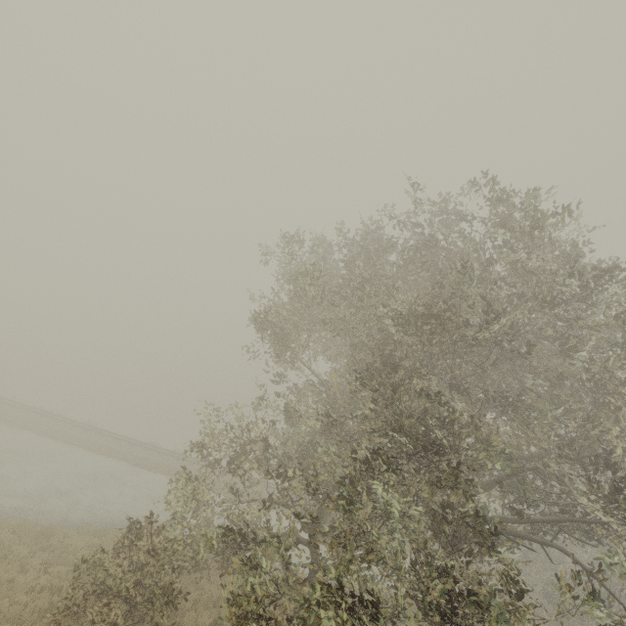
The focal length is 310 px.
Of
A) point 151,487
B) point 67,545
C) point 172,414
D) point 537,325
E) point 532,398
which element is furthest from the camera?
point 172,414

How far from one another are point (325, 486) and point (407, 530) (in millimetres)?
4019

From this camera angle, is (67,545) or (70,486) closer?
(67,545)

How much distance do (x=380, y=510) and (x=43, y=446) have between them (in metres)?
27.7

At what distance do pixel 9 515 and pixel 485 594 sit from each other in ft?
60.0

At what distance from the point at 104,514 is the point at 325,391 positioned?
45.2 feet

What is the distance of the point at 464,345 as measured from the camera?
7.66 m

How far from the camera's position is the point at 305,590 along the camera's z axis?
27.1 feet

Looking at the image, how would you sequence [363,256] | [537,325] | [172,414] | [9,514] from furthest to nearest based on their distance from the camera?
[172,414] → [9,514] → [363,256] → [537,325]

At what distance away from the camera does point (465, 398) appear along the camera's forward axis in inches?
412

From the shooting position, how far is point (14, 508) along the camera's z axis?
46.6 ft

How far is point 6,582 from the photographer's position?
8.98 m

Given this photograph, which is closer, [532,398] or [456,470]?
[456,470]

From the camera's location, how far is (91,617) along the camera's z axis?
7.53 meters

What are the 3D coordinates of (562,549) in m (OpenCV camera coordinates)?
(6.60, 6.24, 8.27)

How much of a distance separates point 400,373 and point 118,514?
17.5 m

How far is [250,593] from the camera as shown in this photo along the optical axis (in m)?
6.70

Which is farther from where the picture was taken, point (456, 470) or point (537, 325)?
point (537, 325)

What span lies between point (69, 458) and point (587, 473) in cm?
2974

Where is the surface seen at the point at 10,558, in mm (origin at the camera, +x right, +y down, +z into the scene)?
(-10065, 8146, 10406)
